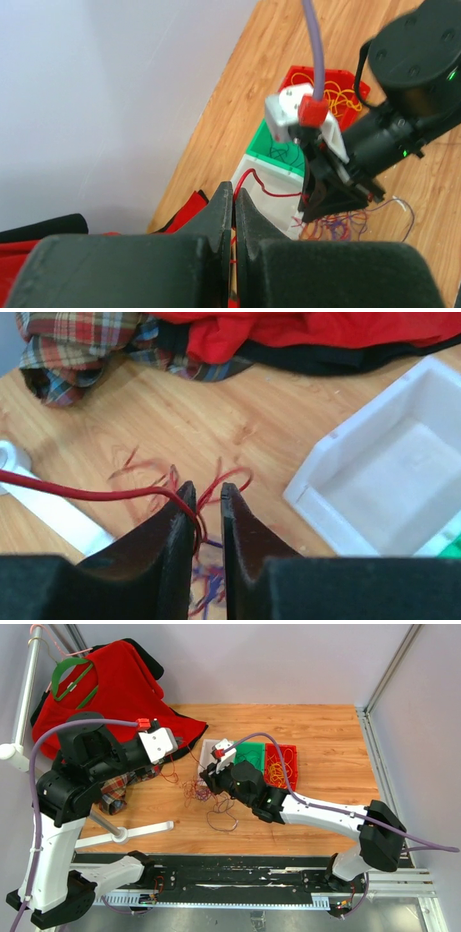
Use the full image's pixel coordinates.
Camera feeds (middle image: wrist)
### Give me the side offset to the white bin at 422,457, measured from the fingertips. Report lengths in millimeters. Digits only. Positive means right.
+203

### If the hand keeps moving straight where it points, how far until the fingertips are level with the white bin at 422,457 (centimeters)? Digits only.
15.5

